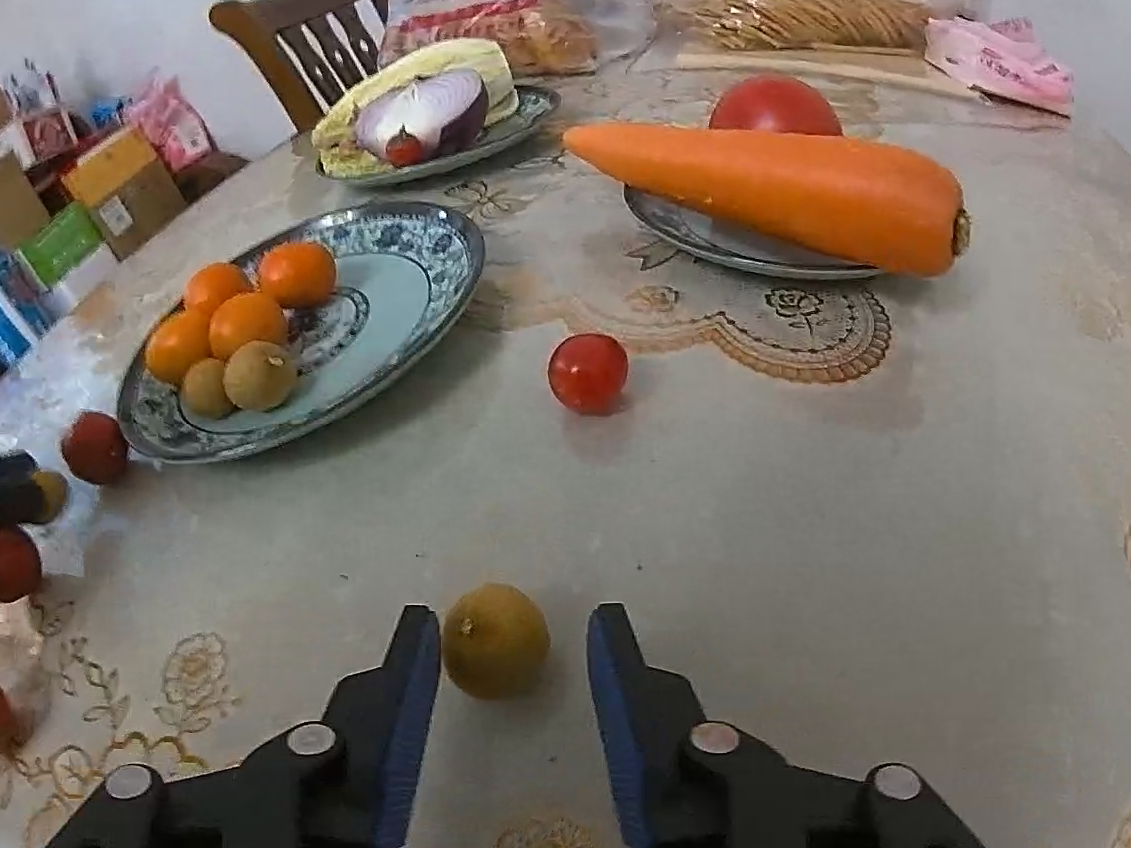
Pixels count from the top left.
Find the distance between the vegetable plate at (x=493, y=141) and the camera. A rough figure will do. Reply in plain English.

It's 33 cm away.

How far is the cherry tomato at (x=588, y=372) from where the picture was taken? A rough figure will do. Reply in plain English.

Estimated at 18 cm.

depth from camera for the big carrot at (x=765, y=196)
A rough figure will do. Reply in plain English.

It's 19 cm away.

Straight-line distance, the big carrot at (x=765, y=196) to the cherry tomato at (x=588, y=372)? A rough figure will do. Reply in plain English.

approx 9 cm

